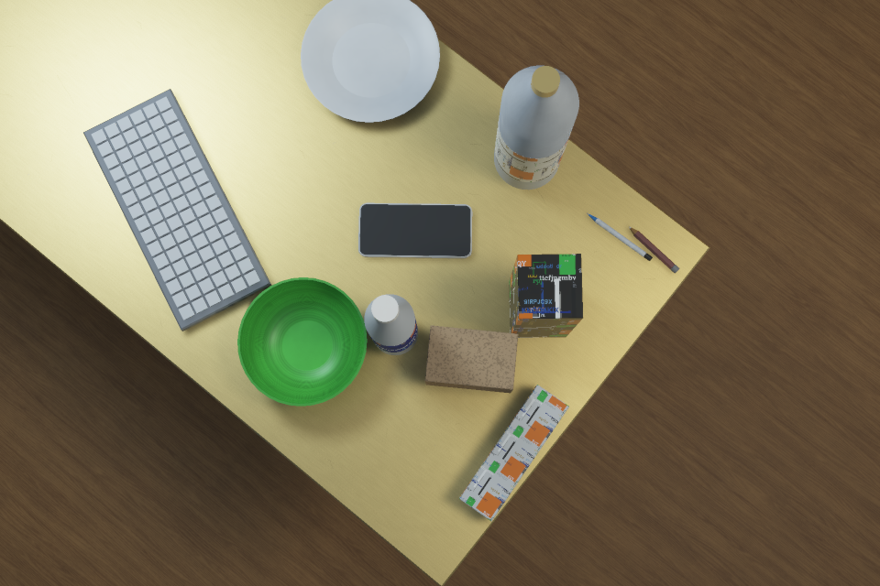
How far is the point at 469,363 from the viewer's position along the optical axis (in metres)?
1.402

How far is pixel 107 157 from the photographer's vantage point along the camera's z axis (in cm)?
150.1

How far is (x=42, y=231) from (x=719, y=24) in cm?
143.2

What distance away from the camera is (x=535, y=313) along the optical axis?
50.54 inches

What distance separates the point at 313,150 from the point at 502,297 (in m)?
0.320

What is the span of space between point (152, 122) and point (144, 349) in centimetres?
80.8

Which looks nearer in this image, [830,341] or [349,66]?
[349,66]

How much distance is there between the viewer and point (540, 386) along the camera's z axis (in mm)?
1427

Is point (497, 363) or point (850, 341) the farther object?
point (850, 341)

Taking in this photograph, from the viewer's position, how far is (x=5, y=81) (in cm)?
153.6

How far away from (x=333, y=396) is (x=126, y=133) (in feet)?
1.487

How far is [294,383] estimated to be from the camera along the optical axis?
1460 mm

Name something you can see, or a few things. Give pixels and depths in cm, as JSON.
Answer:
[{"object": "box", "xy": [471, 359], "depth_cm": 140.2}]

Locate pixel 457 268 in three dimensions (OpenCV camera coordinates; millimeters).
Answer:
(23, -32, 1491)

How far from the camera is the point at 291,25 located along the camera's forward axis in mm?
1544

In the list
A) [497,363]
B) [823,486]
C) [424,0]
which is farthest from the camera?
[424,0]

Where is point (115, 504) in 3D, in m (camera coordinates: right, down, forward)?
(-0.620, 0.404, 2.172)

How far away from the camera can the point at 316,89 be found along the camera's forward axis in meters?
1.509
